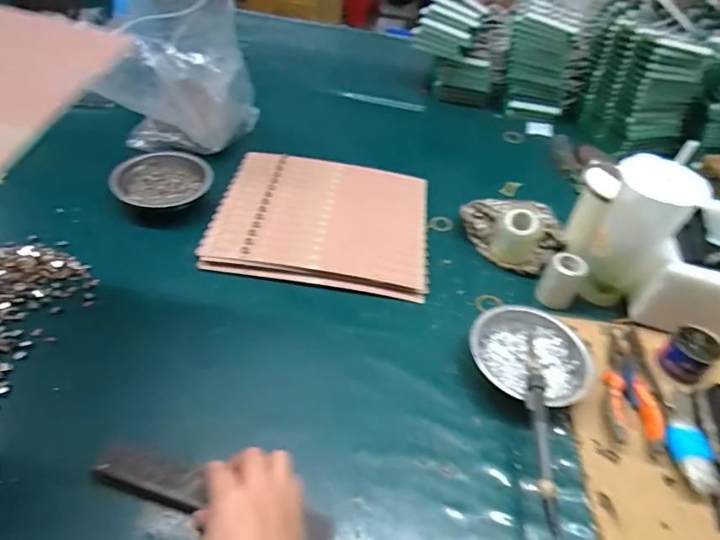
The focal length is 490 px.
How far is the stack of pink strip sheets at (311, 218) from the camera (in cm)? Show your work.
Edges: (195, 251), (428, 288)
Physical size across the line of sight ≈ 32.9 cm
Size in pixels = √((428 − 195)² + (288 − 251)²) = 236 px
Depth = focal length × physical size / size in pixels = 490 × 32.9 / 236 = 68.3 cm
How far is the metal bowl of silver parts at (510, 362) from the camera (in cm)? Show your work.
Edges: (471, 355), (590, 355)
Physical size across the line of sight ≈ 13.3 cm
Size in pixels = 590 − 471 = 119 px
Depth = focal length × physical size / size in pixels = 490 × 13.3 / 119 = 54.8 cm
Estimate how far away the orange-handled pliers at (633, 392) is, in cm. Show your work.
Edges: (608, 329), (664, 447)
Physical size across the line of sight ≈ 14.5 cm
Size in pixels = √((664 − 608)² + (447 − 329)²) = 131 px
Depth = focal length × physical size / size in pixels = 490 × 14.5 / 131 = 54.2 cm
